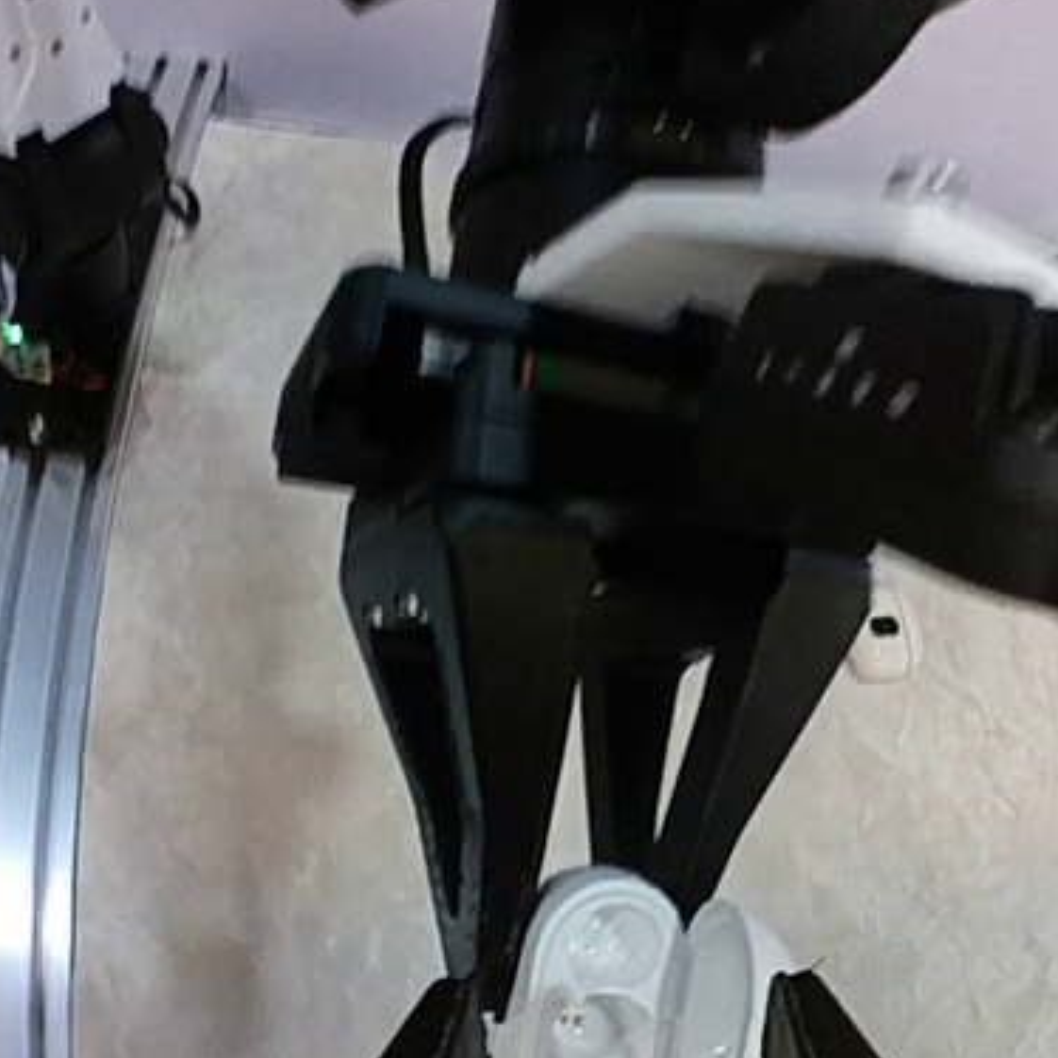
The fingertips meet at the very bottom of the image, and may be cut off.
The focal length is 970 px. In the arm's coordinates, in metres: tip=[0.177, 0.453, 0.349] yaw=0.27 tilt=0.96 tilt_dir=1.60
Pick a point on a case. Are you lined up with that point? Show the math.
Case: pixel (603, 1025)
Where the gripper would land if lowered straight down: (540, 1013)
Offset right in the picture ≈ 0.010 m
Offset up in the picture ≈ -0.002 m
Picture right, in the arm's axes = (cos(yaw), sin(yaw)) = (cos(0.27), sin(0.27)) = (0.964, 0.267)
Picture up, in the arm's axes = (-sin(yaw), cos(yaw)) = (-0.267, 0.964)
Move = offset right · picture right + offset up · picture up = 0.010 · (0.964, 0.267) + (-0.002) · (-0.267, 0.964) = (0.010, 0.001) m
New position = tip + move = (0.177, 0.453) + (0.010, 0.001) = (0.187, 0.454) m
Length of the move = √(0.010² + 0.001²) = 0.010 m
Lined up (within 0.02 m)? 0.010 < 0.02, so yes
